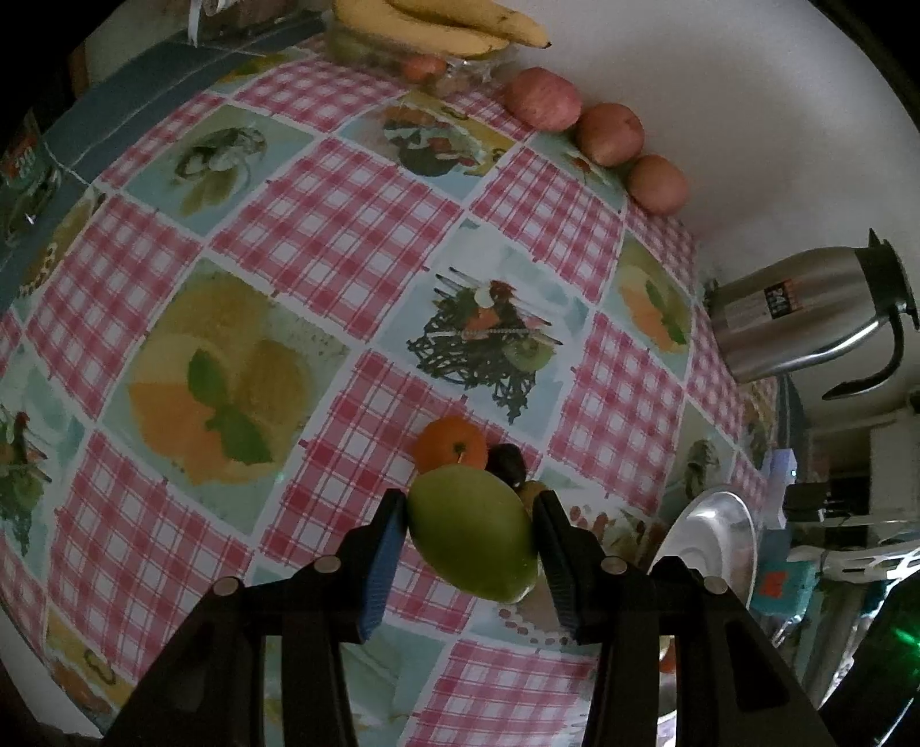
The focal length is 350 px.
(1) How far off is the green mango near (471,527) from the brown fruit near (608,135) in mm?
Solution: 381
(2) From this vantage point, how far off is the brown fruit near (608,135) in mm?
Solution: 263
(3) The green mango near (471,527): how wide in mm?
Solution: 35
